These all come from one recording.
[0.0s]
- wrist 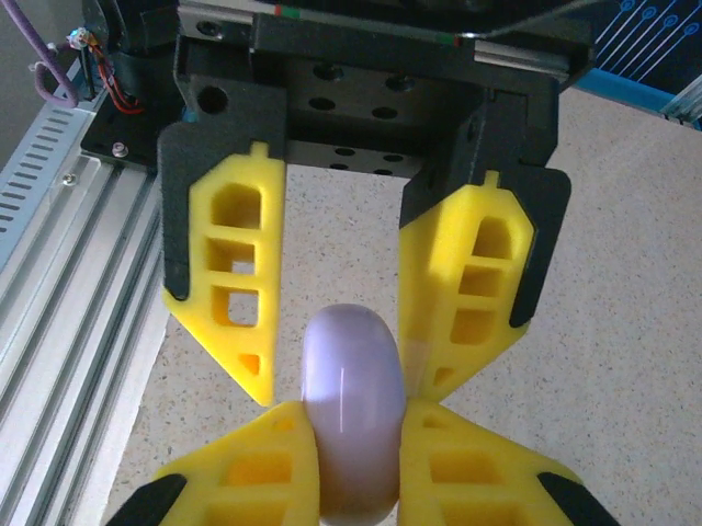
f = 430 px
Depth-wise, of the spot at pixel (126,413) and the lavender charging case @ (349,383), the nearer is the lavender charging case @ (349,383).
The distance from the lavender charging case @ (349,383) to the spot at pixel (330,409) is 6 millimetres.
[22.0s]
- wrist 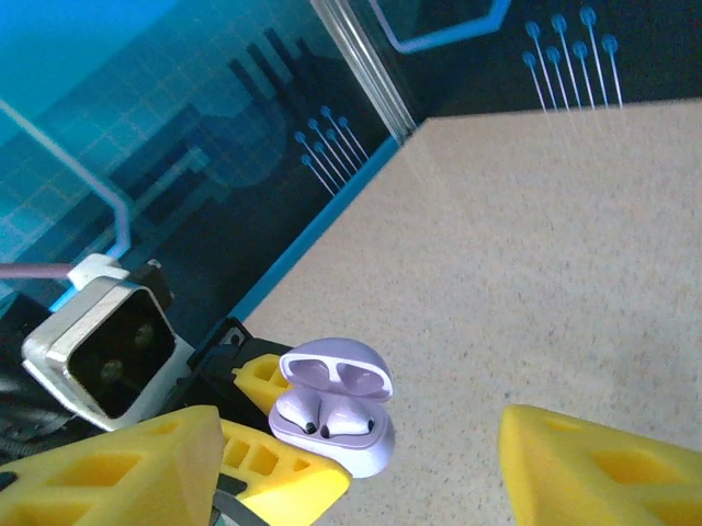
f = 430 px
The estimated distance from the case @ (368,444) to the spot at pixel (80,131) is 664 millimetres.
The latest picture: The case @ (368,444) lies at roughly 147 millimetres from the camera.
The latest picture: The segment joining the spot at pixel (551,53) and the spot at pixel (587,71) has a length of 53 millimetres.
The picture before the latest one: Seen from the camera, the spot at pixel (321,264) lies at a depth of 410 millimetres.
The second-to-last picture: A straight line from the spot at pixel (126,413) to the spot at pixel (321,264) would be 201 millimetres long.
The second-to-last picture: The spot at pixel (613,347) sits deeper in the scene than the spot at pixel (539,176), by 356 millimetres.
